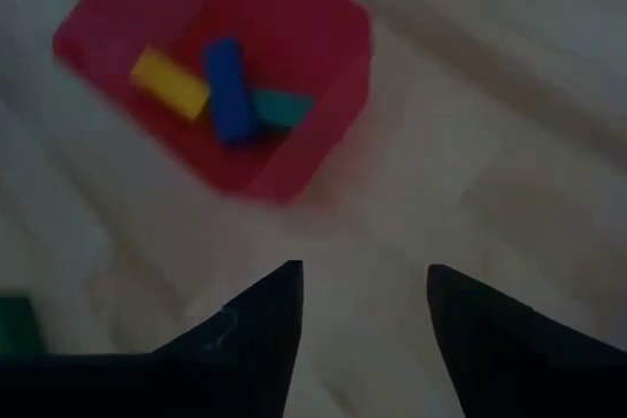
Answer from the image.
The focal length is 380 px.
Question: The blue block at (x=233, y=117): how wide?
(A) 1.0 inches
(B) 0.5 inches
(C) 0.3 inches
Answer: A

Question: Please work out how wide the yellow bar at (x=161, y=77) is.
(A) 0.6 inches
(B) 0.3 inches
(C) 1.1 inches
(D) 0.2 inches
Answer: C

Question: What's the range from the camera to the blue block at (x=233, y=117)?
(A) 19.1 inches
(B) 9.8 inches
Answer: B

